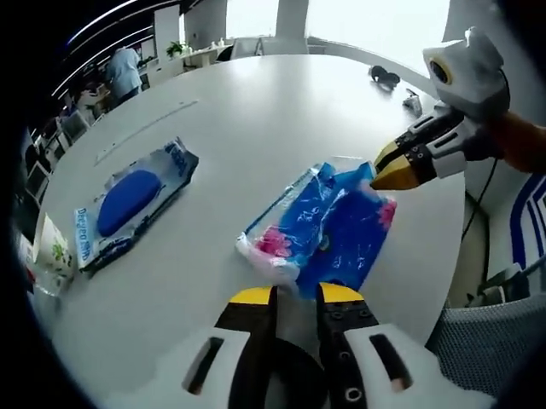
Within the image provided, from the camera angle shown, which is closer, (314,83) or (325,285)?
(325,285)

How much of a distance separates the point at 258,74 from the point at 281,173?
0.498m

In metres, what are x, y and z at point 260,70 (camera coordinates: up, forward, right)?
(0.516, 0.515, -0.111)

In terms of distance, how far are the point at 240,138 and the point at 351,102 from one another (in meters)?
0.296

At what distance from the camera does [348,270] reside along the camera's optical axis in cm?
13.2

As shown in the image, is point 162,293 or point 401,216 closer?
point 162,293

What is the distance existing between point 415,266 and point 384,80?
80.7 cm

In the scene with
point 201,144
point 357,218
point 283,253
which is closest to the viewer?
point 283,253

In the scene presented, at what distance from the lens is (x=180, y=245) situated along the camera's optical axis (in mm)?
143

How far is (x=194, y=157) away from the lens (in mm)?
172

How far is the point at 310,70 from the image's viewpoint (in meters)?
0.558

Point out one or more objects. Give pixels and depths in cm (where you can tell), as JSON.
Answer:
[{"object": "grey mesh chair", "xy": [482, 341]}, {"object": "large round white desk", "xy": [256, 112], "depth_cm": 29.0}]

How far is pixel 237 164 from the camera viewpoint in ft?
0.680

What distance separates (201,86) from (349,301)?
2.008 ft

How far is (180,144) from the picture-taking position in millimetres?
195

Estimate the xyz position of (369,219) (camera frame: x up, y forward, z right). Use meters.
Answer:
(-0.009, 0.152, 0.071)

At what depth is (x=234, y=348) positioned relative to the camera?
0.051 m

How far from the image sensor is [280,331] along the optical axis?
0.113 m
